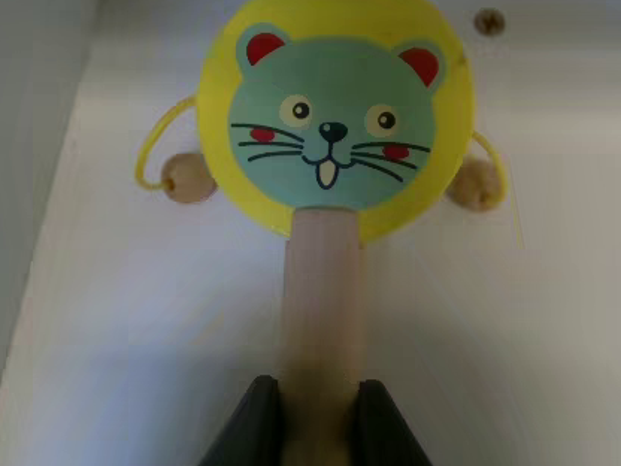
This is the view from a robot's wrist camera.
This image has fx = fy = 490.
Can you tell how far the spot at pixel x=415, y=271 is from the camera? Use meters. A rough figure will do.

~0.11 meters

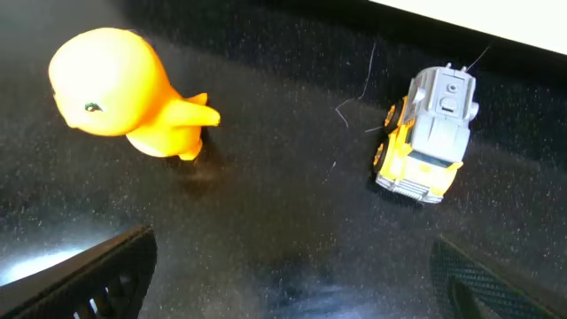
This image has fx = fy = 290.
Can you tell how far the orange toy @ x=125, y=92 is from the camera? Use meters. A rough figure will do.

~0.17 meters

